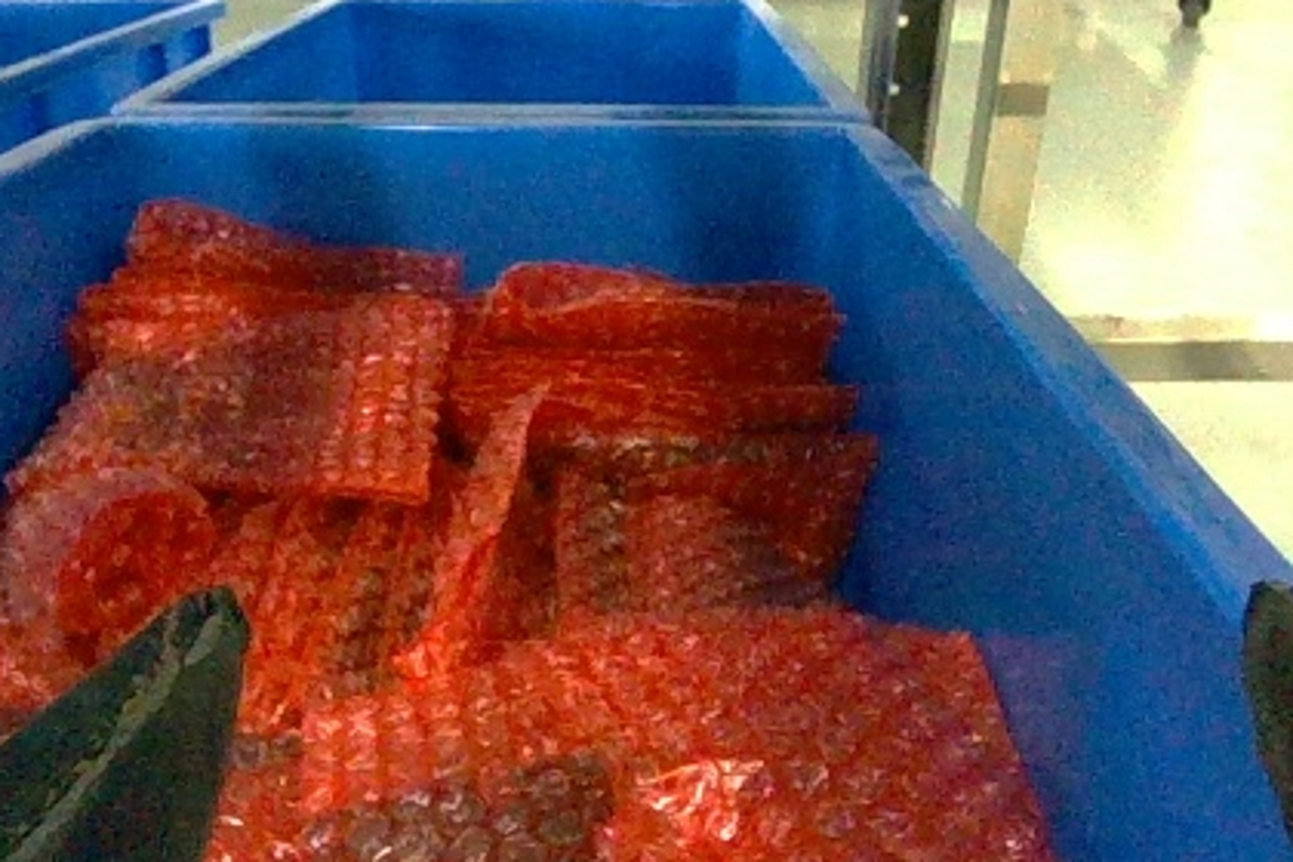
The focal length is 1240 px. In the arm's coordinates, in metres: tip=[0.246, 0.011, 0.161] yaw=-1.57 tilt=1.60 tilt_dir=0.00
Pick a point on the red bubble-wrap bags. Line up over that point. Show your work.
Red bubble-wrap bags: at (481, 611)
Where the gripper would land: below the image
Offset right in the image ≈ -0.049 m
Offset up in the image ≈ 0.179 m
Image right, in the arm's axes = (cos(yaw), sin(yaw)) = (cos(-1.57), sin(-1.57)) = (0.001, -1.000)
Image up, in the arm's axes = (-sin(yaw), cos(yaw)) = (1.000, 0.001)
Move = offset right * image right + offset up * image up = -0.049 * (0.001, -1.000) + 0.179 * (1.000, 0.001) = (0.179, 0.049) m
New position = tip + move = (0.246, 0.011) + (0.179, 0.049) = (0.425, 0.060) m
Length of the move = sqrt(0.179^2 + 0.049^2) = 0.186 m
Lined up already (within 0.02 m)? 0.186 >= 0.02, so no
